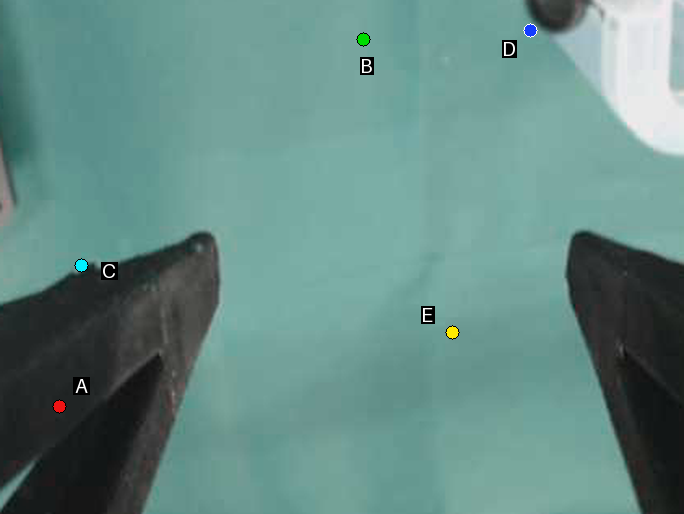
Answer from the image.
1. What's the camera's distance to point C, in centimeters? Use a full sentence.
The distance between the lens and point C is 46.0 centimetres.
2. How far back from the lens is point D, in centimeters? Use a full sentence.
The distance from the camera to point D comes out to 43.1 centimetres.
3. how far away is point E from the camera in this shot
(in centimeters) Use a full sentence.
Seen from the camera, point E lies at a depth of 50.2 centimetres.
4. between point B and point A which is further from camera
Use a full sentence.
Measured from the camera, the farther of point B and point A is point B.
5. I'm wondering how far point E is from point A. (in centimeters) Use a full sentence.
A string stretched from point A to point E would measure 40.2 centimetres.
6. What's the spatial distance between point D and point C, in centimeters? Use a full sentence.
The estimated distance from point C to point D is 22.0 centimetres.
